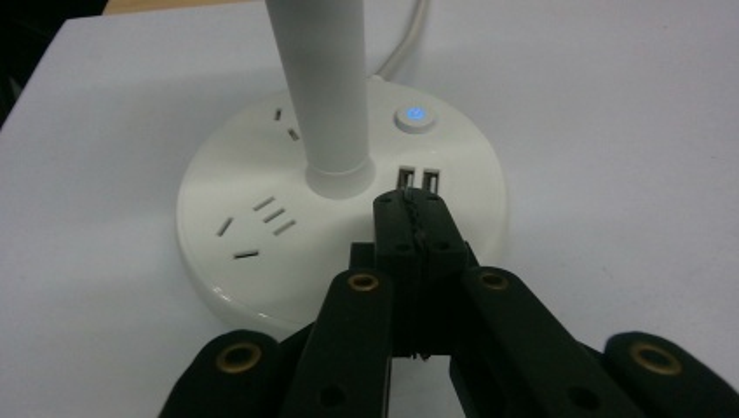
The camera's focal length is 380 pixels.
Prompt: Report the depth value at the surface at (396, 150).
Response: ~141 millimeters

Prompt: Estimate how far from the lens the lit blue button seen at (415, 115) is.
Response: ~149 millimeters

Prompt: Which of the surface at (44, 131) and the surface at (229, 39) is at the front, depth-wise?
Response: the surface at (44, 131)

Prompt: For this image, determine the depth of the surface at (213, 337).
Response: ~133 millimeters

